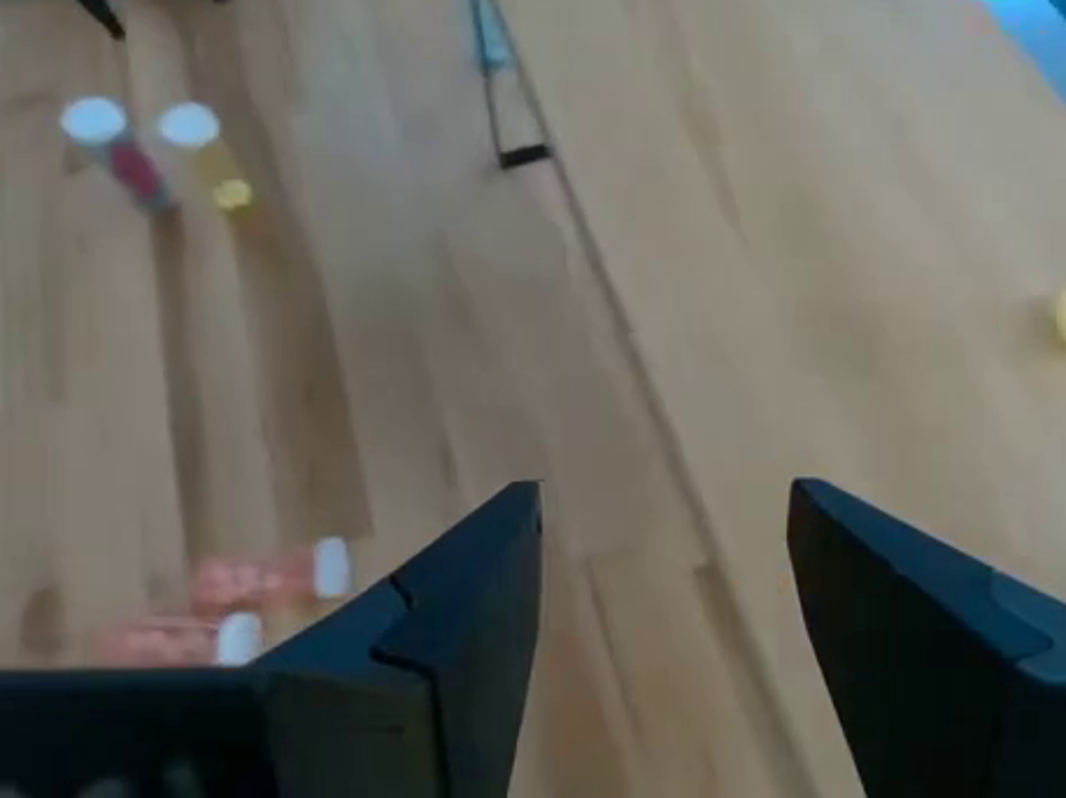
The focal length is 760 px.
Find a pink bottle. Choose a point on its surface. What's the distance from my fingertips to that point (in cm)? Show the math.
Where the fingertips would meet: pixel (678, 508), depth ≈ 10.9 cm
Pink bottle: pixel (308, 575), depth ≈ 35.1 cm
Forward = object depth - fingertip depth = 35.1 - 10.9 = 24.2 cm
Right of the fingertips ≈ -14.9 cm
Down from the fingertips ≈ 7.3 cm
Straight-line distance = √(forward² + right² + down²) = √(24.2² + (-14.9)² + 7.3²) = 29.3 cm
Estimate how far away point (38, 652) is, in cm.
33.2
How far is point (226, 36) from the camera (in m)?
0.49
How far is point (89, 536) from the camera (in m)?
0.35
